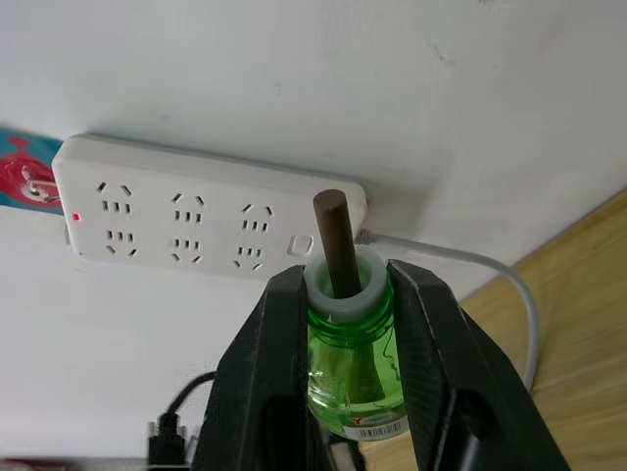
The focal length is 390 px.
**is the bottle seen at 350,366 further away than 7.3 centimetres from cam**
yes

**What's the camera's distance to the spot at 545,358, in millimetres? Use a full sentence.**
The spot at 545,358 is at a depth of 295 millimetres.

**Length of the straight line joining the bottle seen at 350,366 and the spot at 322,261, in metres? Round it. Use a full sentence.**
The actual distance between the bottle seen at 350,366 and the spot at 322,261 is close to 0.03 metres.

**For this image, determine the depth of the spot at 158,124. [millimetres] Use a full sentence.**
The depth of the spot at 158,124 is 229 millimetres.

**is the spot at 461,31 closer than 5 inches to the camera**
no

